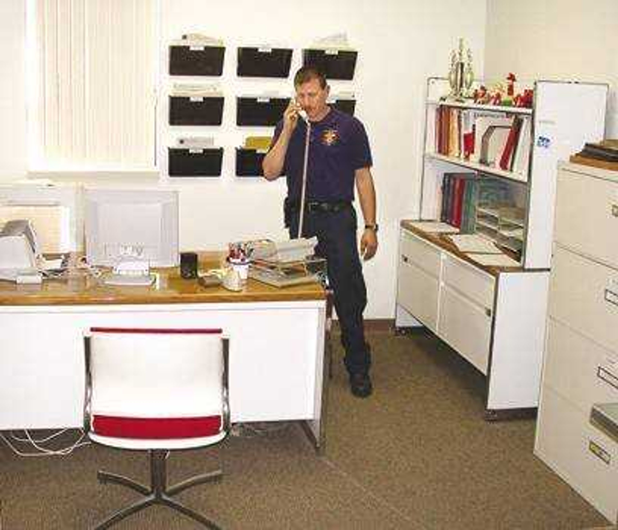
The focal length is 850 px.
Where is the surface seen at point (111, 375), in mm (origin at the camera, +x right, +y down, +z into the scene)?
(-649, 364, 2803)

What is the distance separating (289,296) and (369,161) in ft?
4.21

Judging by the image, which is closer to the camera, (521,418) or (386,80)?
(521,418)

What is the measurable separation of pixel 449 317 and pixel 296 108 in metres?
1.50

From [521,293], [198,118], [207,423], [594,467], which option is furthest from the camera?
[198,118]

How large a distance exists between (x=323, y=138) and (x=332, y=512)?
201 cm

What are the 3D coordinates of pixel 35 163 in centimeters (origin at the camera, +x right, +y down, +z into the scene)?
(-164, -61, 510)

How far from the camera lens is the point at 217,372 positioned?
284 cm

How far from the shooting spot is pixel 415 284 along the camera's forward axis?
17.7ft

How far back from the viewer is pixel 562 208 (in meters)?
3.66

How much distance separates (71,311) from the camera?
139 inches

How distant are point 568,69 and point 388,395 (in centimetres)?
199

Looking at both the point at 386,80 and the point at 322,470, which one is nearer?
the point at 322,470

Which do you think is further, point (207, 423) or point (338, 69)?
point (338, 69)

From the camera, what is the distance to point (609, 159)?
135 inches

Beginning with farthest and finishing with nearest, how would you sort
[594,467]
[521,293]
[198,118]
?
[198,118] → [521,293] → [594,467]

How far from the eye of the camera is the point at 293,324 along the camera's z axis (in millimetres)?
3775

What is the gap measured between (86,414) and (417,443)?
176cm

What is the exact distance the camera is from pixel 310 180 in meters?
4.55

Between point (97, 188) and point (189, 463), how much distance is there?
1.27 metres

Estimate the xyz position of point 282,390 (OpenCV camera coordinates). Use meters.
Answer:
(-0.12, 0.57, 3.84)

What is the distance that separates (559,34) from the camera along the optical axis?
4.61 metres

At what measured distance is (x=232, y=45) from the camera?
5195mm
